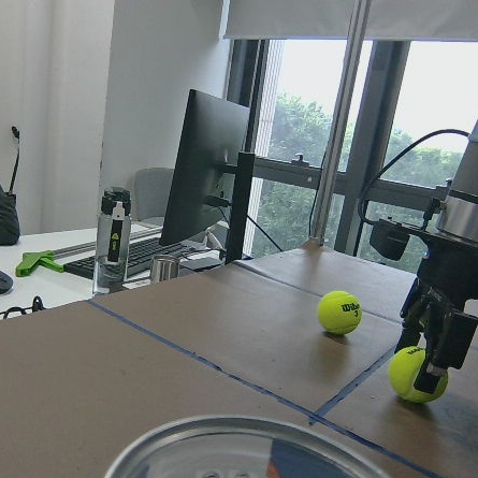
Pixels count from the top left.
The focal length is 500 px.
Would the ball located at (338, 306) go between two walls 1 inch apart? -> no
